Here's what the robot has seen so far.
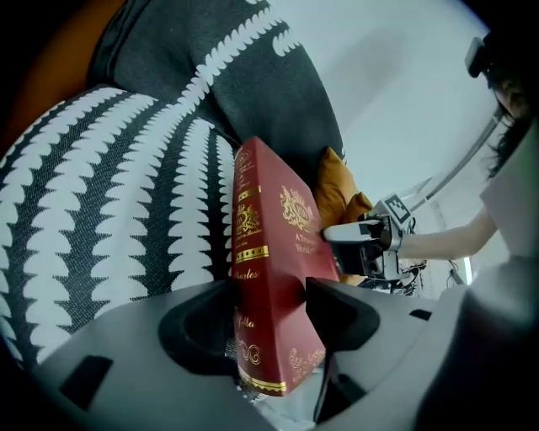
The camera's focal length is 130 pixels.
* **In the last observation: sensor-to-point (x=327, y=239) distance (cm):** 19
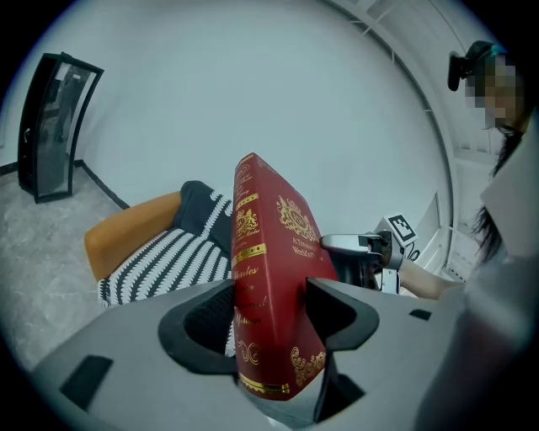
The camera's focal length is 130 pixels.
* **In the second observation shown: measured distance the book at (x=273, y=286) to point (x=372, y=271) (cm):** 20
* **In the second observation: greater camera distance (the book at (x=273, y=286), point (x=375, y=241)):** point (x=375, y=241)
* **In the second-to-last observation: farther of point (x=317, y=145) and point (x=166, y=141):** point (x=317, y=145)
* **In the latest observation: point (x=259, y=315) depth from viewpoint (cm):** 9
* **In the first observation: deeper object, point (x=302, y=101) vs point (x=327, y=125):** point (x=327, y=125)
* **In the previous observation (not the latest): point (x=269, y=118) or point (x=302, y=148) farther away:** point (x=302, y=148)
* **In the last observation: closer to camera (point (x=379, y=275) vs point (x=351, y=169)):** point (x=379, y=275)
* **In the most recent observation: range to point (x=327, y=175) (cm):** 71
